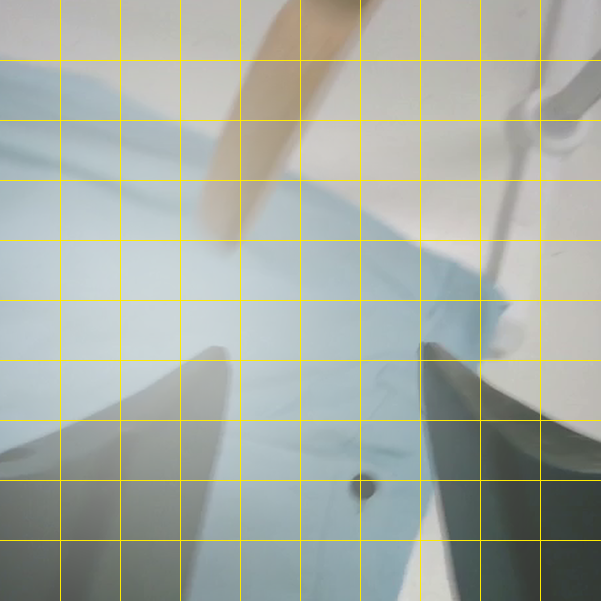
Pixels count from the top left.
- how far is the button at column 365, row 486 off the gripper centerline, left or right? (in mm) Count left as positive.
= -22
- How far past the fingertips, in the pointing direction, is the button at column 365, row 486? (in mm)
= 46
